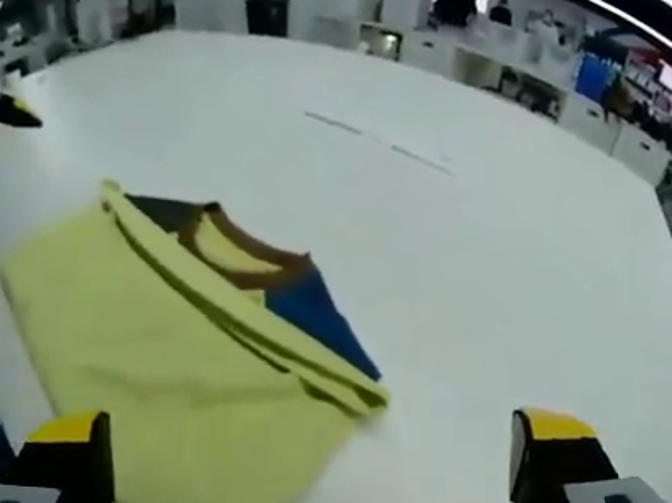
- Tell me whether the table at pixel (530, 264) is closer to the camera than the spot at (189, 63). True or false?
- True
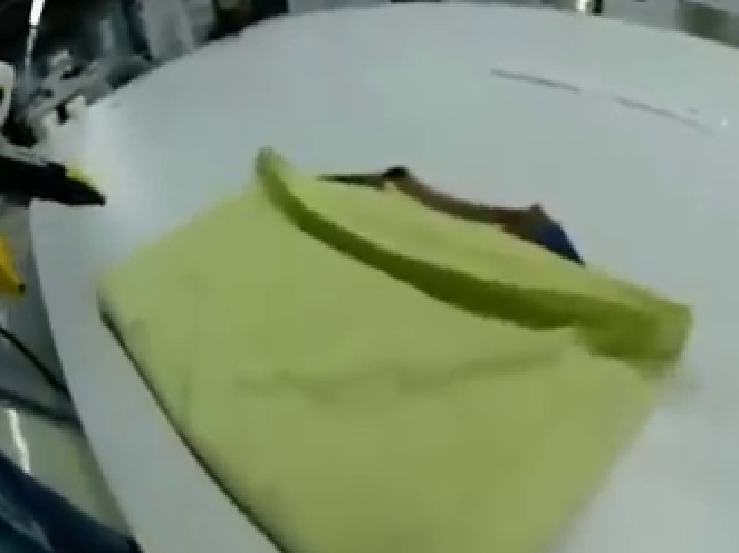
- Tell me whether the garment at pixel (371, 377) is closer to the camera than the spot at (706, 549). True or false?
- False
